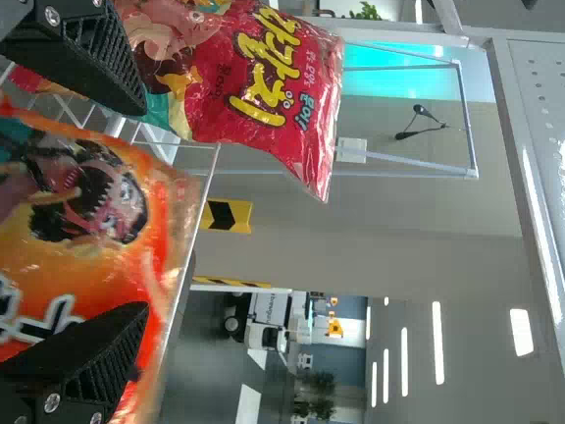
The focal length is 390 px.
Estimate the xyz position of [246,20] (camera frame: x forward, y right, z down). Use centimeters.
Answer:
(28.8, -2.7, -14.5)

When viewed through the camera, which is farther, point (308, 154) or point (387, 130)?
point (387, 130)

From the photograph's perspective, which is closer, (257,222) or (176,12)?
(176,12)

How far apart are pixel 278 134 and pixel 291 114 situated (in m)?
0.020

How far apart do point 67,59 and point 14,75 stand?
0.505 feet

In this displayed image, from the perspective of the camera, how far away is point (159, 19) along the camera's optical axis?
266 mm

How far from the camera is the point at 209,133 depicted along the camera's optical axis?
0.936ft

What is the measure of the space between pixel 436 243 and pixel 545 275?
4.059ft

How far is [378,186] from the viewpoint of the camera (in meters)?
1.484

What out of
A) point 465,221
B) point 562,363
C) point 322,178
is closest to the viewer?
point 562,363

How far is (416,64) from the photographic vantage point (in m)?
1.590

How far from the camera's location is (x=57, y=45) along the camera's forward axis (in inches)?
4.44

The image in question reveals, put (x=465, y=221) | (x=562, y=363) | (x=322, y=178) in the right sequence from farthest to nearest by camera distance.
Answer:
1. (x=465, y=221)
2. (x=322, y=178)
3. (x=562, y=363)

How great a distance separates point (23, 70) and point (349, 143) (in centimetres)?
143.4

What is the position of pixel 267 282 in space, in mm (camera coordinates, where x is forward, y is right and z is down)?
(2055, -78, 370)

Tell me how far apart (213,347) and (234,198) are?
3.252 metres

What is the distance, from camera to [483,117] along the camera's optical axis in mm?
1611

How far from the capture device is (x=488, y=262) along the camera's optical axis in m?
1.500

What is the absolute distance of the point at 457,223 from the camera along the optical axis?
1.377 meters

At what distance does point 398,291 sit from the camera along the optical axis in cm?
191.5

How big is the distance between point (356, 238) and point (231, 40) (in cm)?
125.1

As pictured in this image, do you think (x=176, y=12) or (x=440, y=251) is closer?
(x=176, y=12)

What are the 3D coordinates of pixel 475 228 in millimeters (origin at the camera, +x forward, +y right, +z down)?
(1362, 695, 58)
